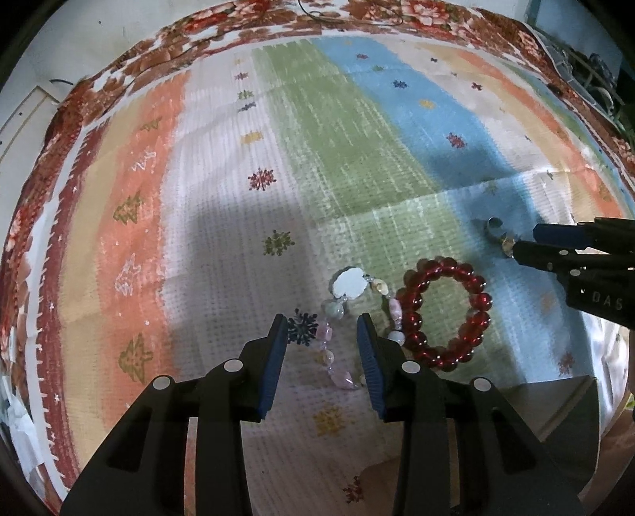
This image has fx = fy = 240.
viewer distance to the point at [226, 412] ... 6 cm.
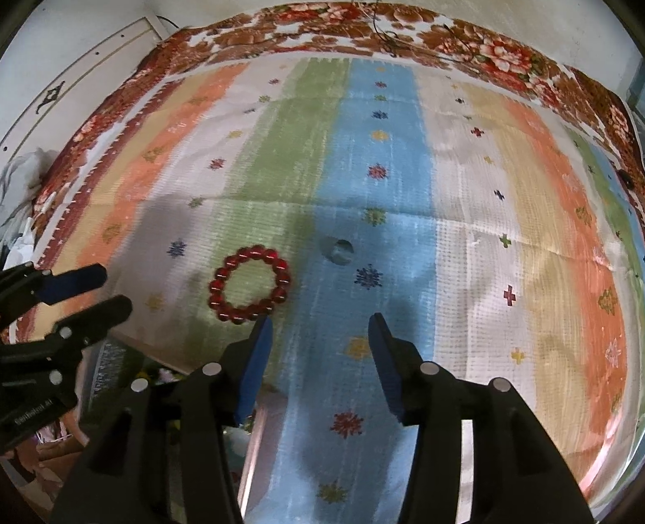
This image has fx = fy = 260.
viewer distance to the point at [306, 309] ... 20 cm.
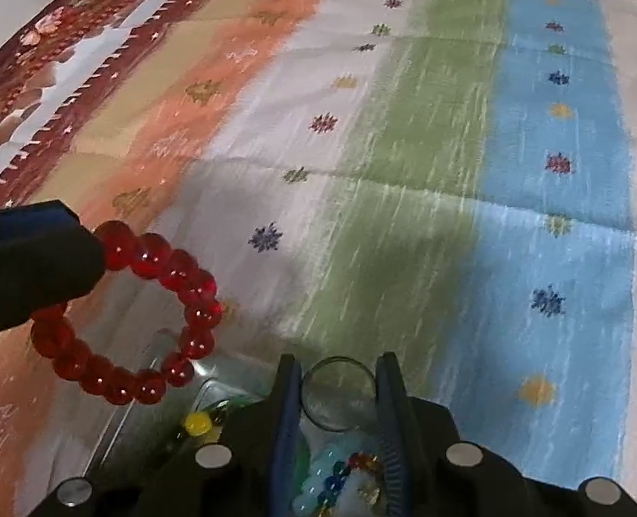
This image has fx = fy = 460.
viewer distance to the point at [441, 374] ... 24 cm.
